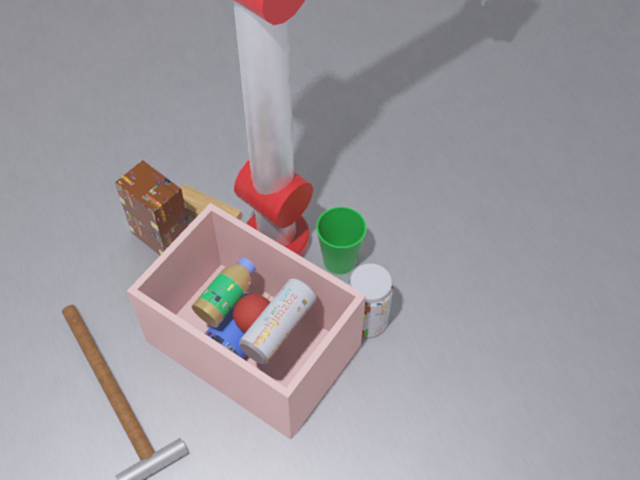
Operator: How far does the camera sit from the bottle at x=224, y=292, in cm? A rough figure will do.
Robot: 128
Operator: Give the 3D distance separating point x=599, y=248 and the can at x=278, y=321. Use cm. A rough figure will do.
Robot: 64
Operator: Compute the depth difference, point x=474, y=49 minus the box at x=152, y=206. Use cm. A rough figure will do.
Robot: 42
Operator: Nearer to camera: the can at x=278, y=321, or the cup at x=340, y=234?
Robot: can
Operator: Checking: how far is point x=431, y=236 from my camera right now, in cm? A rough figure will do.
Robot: 152
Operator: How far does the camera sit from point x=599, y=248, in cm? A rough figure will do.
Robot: 150
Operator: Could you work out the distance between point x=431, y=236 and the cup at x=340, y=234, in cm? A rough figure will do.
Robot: 17
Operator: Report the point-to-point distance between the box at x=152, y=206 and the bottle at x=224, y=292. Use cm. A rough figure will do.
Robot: 20
